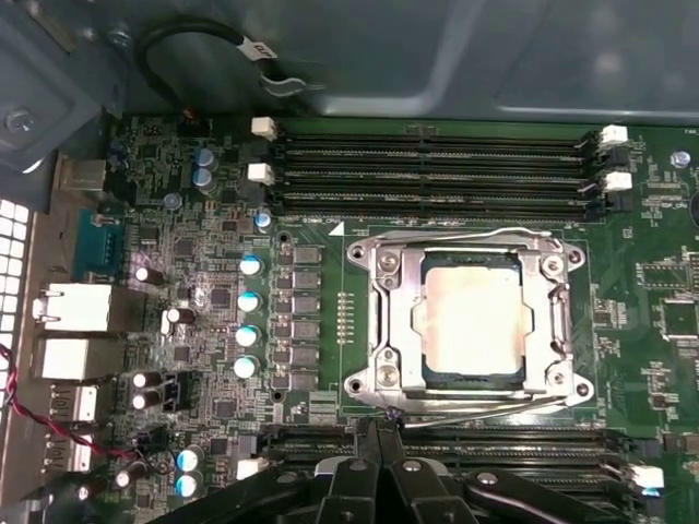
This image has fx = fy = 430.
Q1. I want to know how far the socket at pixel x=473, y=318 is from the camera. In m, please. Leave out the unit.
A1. 0.177

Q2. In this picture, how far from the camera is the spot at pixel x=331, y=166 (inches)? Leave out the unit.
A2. 7.5

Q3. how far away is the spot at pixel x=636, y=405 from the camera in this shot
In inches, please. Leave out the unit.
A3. 7.1

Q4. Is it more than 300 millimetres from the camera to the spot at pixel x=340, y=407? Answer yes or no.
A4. no

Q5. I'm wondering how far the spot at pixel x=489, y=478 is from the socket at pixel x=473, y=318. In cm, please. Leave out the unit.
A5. 8.0

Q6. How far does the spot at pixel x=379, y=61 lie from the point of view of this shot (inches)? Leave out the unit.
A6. 6.6

